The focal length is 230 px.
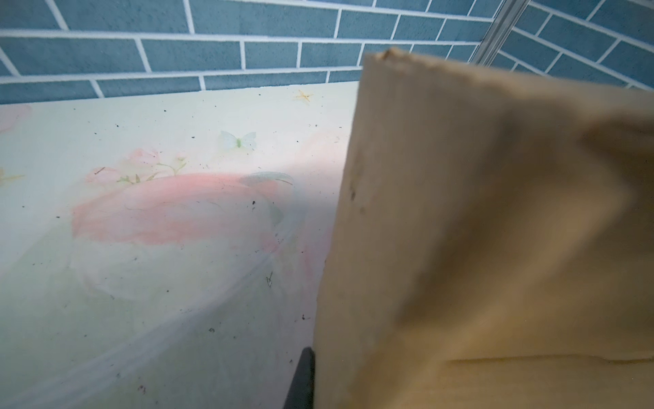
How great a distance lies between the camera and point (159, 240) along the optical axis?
184 millimetres

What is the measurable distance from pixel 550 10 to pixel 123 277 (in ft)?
2.664

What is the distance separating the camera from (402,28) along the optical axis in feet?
1.406

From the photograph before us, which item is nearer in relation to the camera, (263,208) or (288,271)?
(288,271)

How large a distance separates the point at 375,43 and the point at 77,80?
17.72 inches

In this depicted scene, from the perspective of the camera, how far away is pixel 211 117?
0.287m

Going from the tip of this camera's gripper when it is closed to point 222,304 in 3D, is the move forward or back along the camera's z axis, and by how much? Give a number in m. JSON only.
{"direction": "forward", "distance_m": 0.069}

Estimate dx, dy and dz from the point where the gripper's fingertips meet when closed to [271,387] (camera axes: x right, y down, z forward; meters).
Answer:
(-0.027, 0.042, 0.046)

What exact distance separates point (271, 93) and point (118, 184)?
0.231m

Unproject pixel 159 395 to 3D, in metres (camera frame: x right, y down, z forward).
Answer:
(-0.090, 0.091, 0.130)

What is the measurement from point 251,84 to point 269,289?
336 millimetres

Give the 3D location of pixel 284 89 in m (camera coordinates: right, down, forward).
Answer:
(-0.053, -0.194, 0.357)

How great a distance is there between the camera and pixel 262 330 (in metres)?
0.157

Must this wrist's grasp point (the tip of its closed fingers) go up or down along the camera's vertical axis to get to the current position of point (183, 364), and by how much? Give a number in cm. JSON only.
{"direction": "down", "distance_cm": 2.9}

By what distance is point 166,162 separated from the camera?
0.232 metres

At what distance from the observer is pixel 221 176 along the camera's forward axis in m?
0.234

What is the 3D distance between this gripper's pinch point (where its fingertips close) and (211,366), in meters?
0.086

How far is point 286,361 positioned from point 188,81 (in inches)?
14.68

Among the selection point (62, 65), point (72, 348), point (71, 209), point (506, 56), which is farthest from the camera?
point (506, 56)

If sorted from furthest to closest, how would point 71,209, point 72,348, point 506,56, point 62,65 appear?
1. point 506,56
2. point 62,65
3. point 71,209
4. point 72,348

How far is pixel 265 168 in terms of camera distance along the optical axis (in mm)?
251

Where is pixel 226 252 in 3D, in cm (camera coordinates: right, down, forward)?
(-7.4, 2.2, 18.6)

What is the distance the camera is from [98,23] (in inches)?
10.06

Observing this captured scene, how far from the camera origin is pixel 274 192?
0.763 ft

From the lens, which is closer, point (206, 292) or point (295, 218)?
point (206, 292)

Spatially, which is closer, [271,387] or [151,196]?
[271,387]

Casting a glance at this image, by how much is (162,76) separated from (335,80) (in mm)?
284
